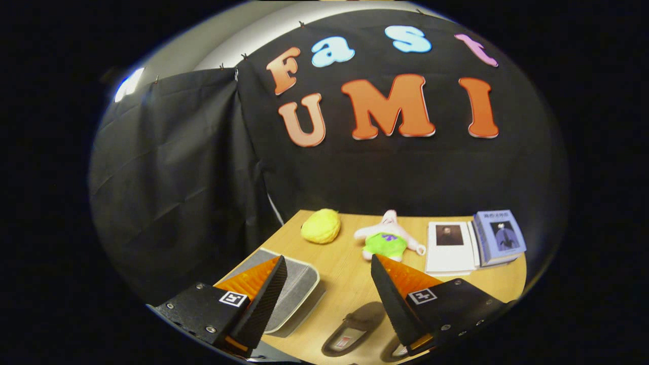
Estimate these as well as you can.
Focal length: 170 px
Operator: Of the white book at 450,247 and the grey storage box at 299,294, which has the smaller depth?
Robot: Closer: the grey storage box
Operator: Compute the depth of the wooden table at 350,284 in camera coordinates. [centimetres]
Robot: Approximately 44.5cm.
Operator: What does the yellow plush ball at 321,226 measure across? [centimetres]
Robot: Looks like 15.0cm.
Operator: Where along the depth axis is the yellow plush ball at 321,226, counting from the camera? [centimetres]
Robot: Somewhere near 65.2cm.
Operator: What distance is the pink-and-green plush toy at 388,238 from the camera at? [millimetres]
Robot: The depth is 471mm.
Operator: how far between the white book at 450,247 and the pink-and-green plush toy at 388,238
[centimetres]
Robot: It's about 24.2cm.
